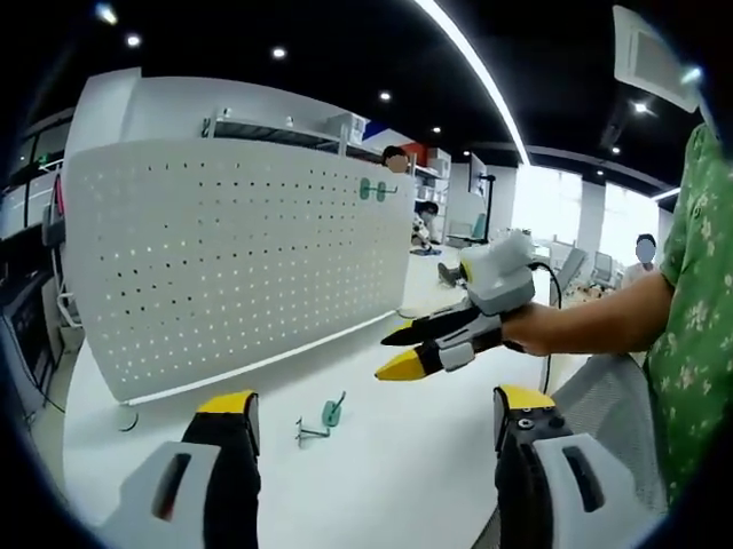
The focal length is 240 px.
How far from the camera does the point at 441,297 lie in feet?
2.671

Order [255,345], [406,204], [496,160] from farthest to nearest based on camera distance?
[496,160], [406,204], [255,345]

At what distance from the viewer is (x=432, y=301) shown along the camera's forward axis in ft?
2.552

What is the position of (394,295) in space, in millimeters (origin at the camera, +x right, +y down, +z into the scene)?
(60, 41, 645)

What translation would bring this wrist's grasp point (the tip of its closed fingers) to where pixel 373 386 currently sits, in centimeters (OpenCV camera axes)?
(0.5, 12.6, 25.2)

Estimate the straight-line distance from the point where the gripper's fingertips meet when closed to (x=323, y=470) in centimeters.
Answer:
20.0

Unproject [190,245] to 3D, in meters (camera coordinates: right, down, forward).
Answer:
(-0.241, -0.046, 0.253)

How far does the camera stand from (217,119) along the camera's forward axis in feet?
4.504

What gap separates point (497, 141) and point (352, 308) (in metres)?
5.381

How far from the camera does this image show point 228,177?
0.872 feet

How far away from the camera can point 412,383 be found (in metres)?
0.387

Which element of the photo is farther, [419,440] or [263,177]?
[263,177]

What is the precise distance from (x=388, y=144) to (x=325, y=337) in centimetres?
435.7

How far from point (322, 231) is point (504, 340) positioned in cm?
33.4

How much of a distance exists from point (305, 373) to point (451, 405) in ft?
0.823

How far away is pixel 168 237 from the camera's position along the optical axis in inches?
8.87

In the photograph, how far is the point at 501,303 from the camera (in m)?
0.209

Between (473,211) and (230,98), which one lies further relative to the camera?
(473,211)

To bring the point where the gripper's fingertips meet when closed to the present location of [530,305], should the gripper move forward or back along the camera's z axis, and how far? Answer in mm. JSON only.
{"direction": "forward", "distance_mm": 93}

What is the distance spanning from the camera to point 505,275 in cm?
20.6

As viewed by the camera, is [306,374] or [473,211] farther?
[473,211]

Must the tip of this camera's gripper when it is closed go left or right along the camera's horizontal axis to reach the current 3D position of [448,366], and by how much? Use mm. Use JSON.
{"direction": "right", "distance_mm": 76}

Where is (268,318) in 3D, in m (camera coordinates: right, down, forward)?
(-0.174, 0.064, 0.378)

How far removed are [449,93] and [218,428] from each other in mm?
3978

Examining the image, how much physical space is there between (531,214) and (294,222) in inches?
220.96

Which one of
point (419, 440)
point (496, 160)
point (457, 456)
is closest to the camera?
point (457, 456)

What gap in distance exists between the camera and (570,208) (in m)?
3.826
